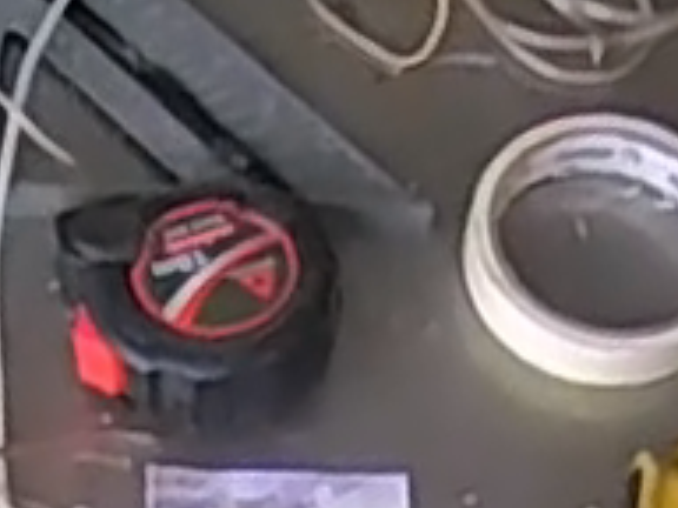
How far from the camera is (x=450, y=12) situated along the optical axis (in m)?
0.770

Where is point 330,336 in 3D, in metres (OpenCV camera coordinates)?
(-0.003, 0.027, 0.691)

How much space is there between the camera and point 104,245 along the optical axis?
2.194ft

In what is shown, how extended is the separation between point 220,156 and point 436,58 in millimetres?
98

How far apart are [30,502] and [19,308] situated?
67mm

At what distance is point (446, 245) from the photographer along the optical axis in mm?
724

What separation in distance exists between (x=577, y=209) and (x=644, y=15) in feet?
0.258

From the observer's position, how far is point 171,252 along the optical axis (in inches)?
26.37

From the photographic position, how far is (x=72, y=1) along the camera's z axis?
2.482 ft

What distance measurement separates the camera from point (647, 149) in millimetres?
730

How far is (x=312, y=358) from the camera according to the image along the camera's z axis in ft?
2.245

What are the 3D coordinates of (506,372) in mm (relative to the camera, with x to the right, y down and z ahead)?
(55, 39, 700)

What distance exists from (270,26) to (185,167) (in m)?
0.082

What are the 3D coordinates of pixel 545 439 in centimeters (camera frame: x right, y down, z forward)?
(6.6, 6.0, 68.6)

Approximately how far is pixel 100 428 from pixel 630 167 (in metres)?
0.207

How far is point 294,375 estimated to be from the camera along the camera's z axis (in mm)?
680

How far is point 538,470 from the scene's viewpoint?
679mm

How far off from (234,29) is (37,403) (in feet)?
0.569
